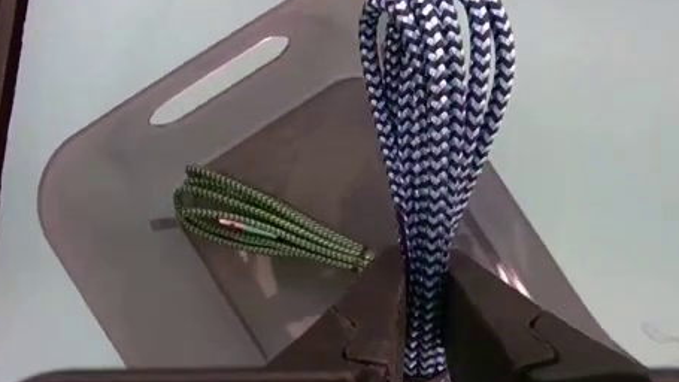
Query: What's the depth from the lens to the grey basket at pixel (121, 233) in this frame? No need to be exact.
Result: Around 23 cm.
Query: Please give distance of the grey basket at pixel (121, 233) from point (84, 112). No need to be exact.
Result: approx 6 cm
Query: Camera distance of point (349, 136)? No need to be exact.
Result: About 23 cm from the camera.
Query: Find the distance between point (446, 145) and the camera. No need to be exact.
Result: Maybe 9 cm.
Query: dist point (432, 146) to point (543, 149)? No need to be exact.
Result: Around 16 cm.
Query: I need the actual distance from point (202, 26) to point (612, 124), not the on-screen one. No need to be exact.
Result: I'd say 20 cm.
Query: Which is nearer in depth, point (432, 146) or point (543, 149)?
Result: Pretty sure it's point (432, 146).
